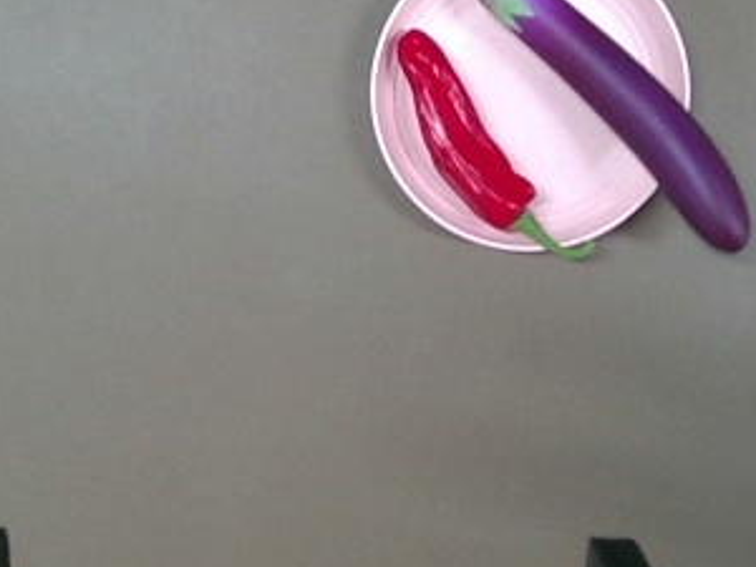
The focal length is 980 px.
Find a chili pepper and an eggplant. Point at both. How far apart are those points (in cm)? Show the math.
Chili pepper: pixel (464, 129), depth ≈ 61.2 cm
Eggplant: pixel (616, 94), depth ≈ 59.6 cm
Difference in the image plane ≈ 9.3 cm
Depth difference = 61.2 − 59.6 = 1.6 cm
Total distance = √(difference in the image plane² + depth difference²) = √(9.3² + 1.6²) = 9.4 cm
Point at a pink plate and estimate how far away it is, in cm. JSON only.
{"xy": [417, 152], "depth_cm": 63.2}
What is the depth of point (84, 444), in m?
0.655
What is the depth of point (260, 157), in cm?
64.6
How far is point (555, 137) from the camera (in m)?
0.634
